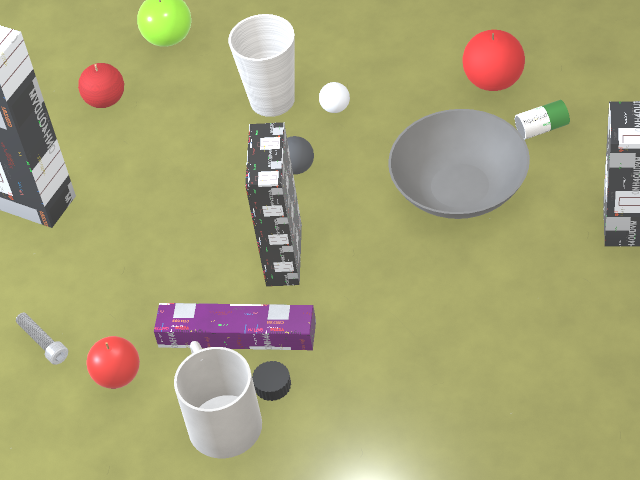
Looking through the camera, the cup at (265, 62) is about 2.00 m away.
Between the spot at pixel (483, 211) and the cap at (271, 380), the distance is 0.33 m.
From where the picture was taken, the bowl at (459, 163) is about 2.00 m away.
